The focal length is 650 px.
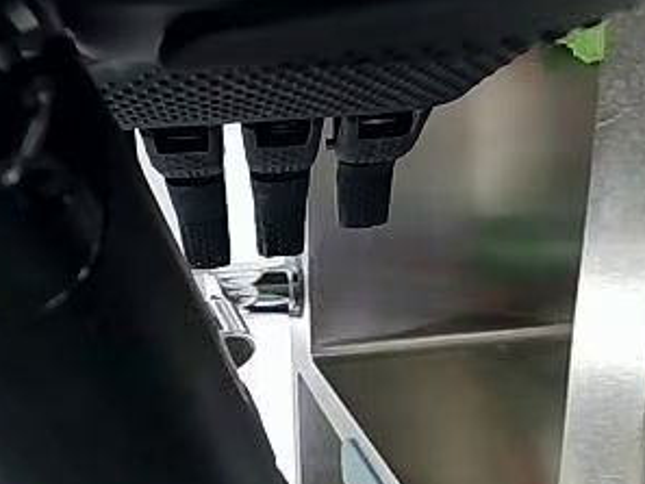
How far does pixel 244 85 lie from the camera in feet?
0.254

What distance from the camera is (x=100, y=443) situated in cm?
5.8

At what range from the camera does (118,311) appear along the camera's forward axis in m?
0.056

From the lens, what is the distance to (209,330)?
6.8 cm

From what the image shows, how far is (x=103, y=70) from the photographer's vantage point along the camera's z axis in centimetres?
6.5

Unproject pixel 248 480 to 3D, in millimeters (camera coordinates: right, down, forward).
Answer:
(-8, 27, 70)

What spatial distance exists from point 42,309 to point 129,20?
0.025m

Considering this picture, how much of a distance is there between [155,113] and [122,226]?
32 millimetres

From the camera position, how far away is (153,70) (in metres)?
0.068

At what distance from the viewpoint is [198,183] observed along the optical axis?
14.1 centimetres

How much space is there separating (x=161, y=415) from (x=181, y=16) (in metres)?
0.035

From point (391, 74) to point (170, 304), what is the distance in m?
0.035

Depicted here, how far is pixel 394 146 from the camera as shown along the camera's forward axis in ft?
0.452

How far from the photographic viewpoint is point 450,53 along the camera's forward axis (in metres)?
0.071

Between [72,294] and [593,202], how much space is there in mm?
144

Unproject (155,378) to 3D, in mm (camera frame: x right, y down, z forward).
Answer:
(-16, 13, 60)

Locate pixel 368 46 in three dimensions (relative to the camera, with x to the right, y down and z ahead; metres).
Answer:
(0.004, -0.018, 0.067)
